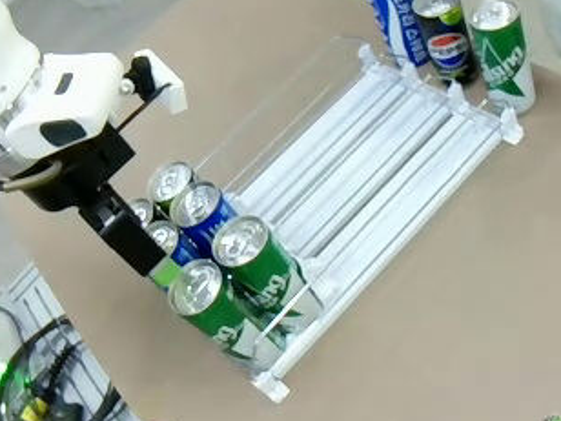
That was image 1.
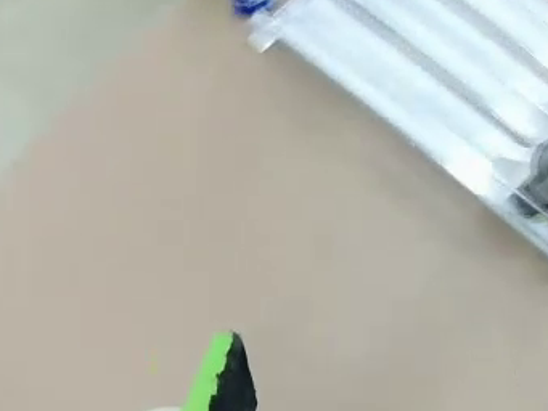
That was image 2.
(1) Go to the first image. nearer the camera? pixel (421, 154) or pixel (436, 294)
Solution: pixel (436, 294)
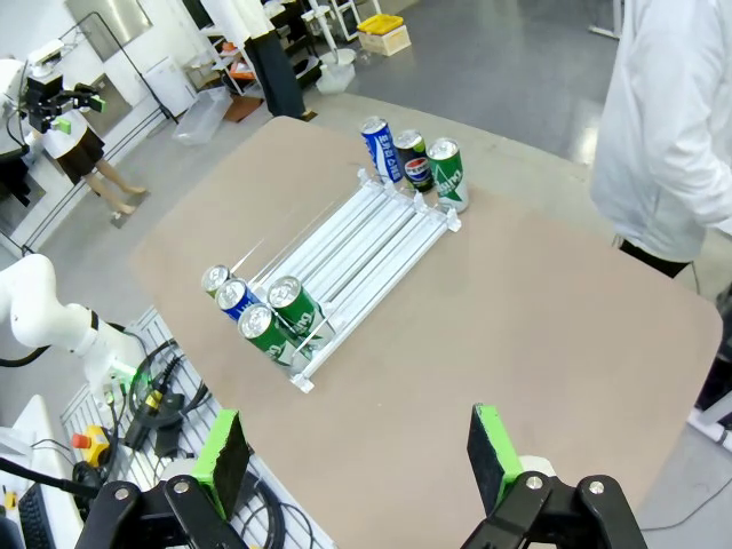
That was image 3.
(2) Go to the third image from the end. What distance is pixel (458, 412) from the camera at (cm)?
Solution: 53.5 cm
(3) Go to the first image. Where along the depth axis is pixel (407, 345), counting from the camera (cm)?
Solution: 59.2 cm
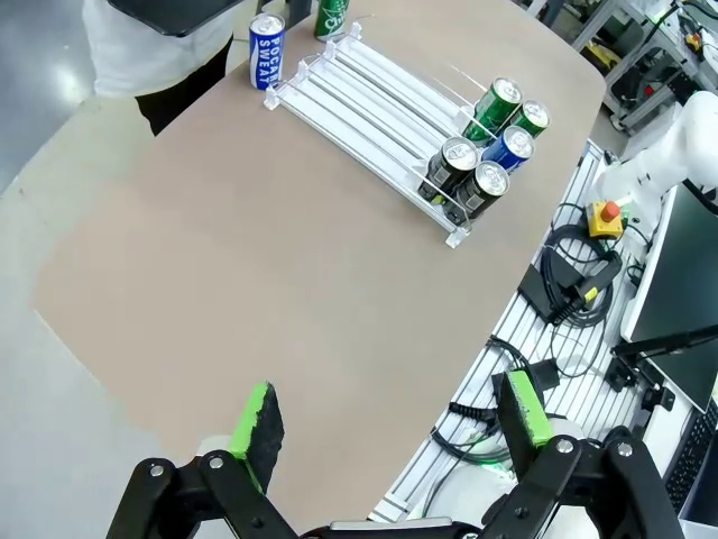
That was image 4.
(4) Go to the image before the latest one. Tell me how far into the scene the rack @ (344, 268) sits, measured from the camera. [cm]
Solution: 71.4 cm
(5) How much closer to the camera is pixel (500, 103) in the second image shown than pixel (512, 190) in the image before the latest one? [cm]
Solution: 136.2 cm
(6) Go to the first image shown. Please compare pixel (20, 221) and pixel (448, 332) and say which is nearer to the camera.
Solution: pixel (448, 332)
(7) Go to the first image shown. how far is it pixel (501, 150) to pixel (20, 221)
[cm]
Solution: 70.9 cm
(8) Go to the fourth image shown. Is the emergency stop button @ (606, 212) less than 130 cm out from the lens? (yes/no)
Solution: yes
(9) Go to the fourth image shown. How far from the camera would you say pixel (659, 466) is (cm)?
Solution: 67.6 cm
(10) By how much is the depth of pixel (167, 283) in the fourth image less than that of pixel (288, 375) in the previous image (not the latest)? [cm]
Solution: 9.7 cm
